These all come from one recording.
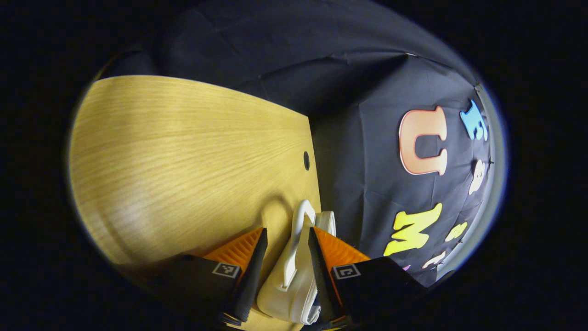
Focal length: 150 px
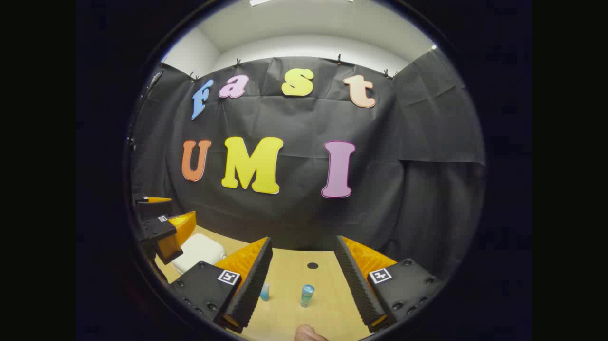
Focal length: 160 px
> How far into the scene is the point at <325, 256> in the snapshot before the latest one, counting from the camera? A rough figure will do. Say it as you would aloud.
Eight centimetres
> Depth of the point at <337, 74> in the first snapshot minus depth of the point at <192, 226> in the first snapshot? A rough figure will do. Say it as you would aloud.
Thirty-three centimetres
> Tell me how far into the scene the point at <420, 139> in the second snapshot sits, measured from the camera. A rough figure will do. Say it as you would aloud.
Seventy-four centimetres
